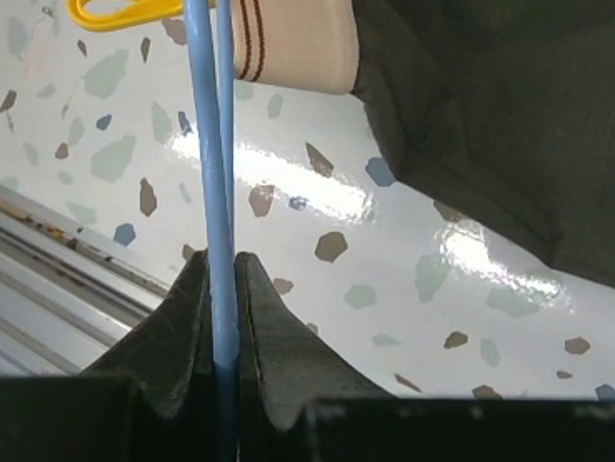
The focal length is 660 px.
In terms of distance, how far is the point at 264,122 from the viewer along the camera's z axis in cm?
29.8

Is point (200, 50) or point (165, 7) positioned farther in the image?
point (165, 7)

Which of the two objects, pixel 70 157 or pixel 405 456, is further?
pixel 70 157

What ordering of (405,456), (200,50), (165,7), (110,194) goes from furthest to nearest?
(110,194), (165,7), (200,50), (405,456)

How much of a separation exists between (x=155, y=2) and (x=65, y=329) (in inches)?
10.14

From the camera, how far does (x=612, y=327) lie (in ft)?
0.83

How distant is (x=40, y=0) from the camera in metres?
0.34

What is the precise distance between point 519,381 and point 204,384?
0.21 metres

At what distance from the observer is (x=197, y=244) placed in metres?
0.32

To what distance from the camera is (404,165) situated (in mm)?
249

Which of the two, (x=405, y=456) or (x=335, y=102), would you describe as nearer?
(x=405, y=456)

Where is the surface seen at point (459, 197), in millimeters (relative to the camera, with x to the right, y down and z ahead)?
(58, -13, 261)

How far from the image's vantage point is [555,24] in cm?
23.9

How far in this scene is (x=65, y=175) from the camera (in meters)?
0.35

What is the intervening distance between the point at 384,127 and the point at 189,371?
15.4cm

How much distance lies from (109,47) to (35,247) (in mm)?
127

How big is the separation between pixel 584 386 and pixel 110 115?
248mm

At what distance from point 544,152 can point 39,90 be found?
264mm

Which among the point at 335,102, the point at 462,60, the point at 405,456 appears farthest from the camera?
the point at 335,102

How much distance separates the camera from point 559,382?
0.26m

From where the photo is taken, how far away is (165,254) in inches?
13.05

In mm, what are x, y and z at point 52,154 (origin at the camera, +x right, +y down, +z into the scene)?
(-144, -43, 354)

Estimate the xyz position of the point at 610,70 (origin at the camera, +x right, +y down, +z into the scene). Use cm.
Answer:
(10.4, -5.6, 23.5)
